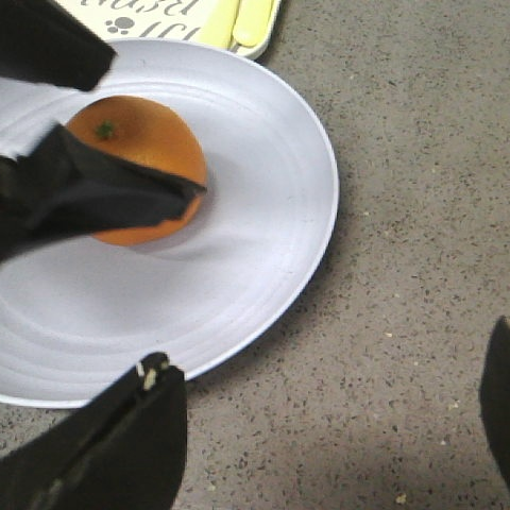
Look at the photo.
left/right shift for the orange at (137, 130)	left: 8.7 centimeters
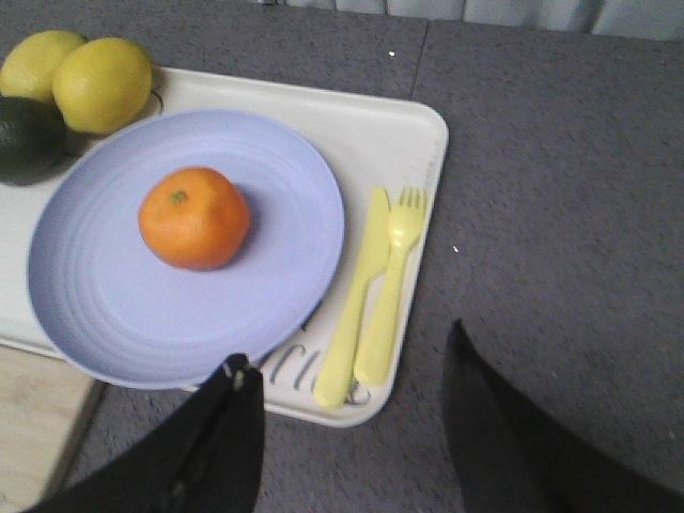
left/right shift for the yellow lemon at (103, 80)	left: 18.3 centimeters
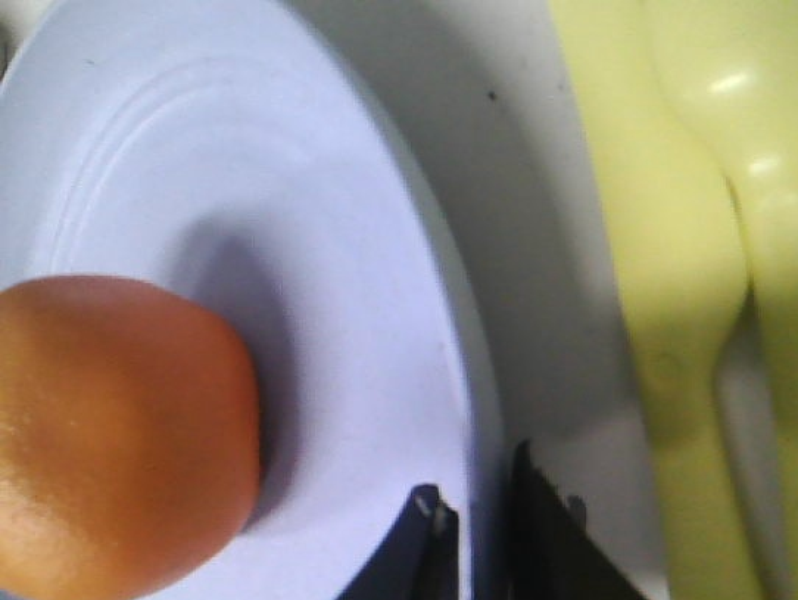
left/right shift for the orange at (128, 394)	left: 6.3 centimeters
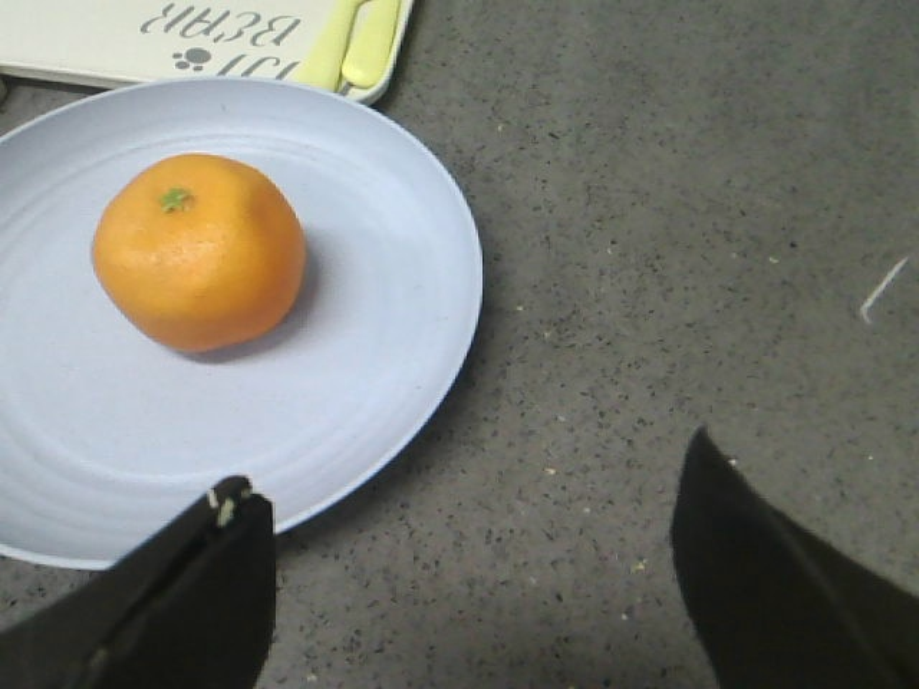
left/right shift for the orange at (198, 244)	left: 9.0 centimeters
